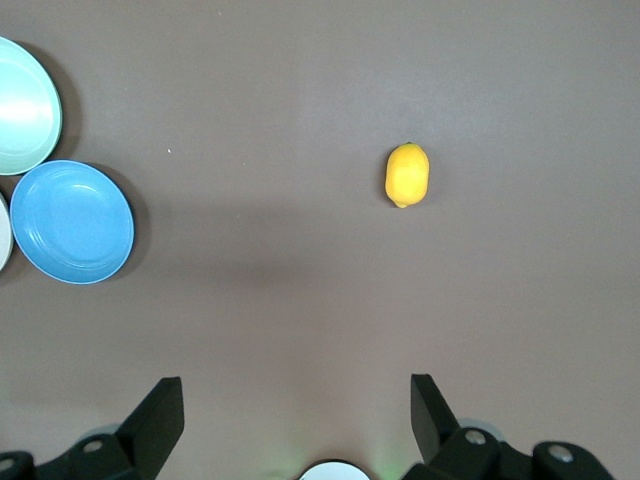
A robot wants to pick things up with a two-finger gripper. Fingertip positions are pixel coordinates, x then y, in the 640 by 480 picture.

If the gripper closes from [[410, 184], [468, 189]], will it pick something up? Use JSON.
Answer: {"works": false, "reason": "finger_hits_object"}

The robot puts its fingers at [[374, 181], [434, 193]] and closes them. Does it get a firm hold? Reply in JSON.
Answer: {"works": true}

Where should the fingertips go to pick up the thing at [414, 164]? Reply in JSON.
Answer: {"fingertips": [[379, 174], [433, 176]]}

